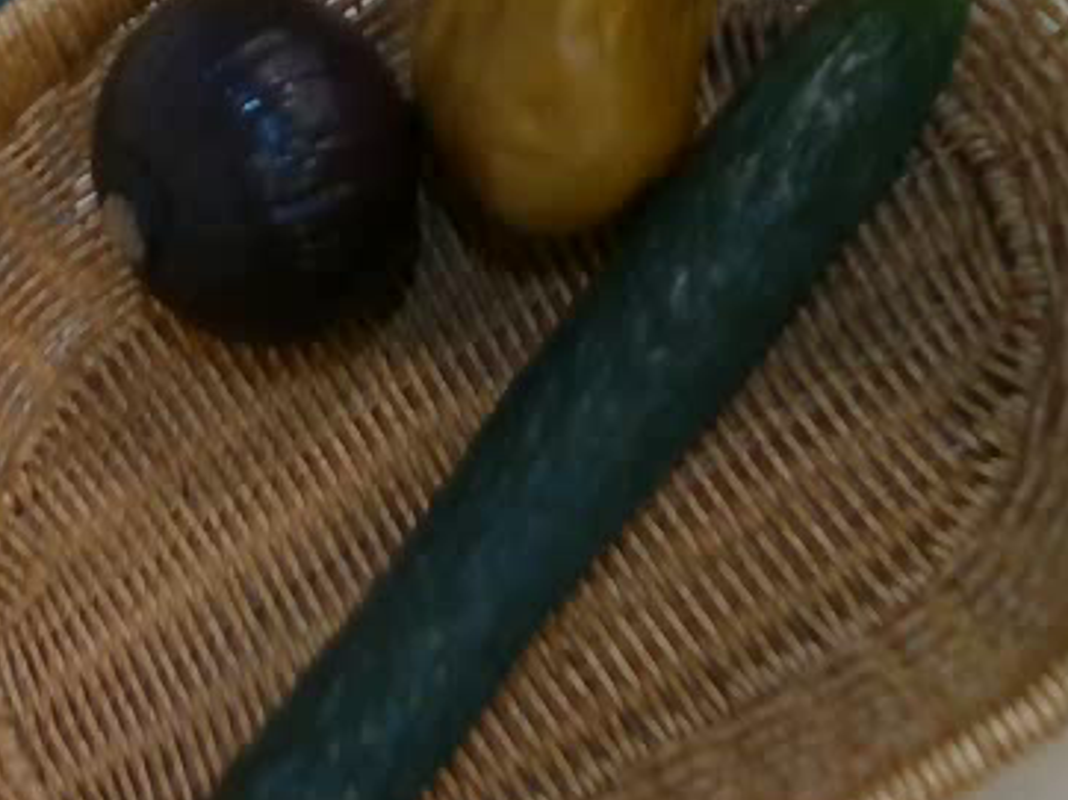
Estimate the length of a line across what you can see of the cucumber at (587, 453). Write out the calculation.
True size: about 3.7 cm
Edges: (508, 394), (647, 498)
Apparent size = sqrt((647 - 508)^2 + (498 - 394)^2) = 174 px
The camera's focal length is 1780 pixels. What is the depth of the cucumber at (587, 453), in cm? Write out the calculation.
Depth = focal length * true size / apparent size = 1780 * 3.7 / 174 = 37.9 cm
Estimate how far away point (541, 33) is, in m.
0.380
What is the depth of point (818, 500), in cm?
39.8
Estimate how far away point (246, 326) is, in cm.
41.8
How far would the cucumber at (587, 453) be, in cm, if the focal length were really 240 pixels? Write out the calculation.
Depth = focal length * true size / apparent size = 240 * 3.7 / 174 = 5.1 cm
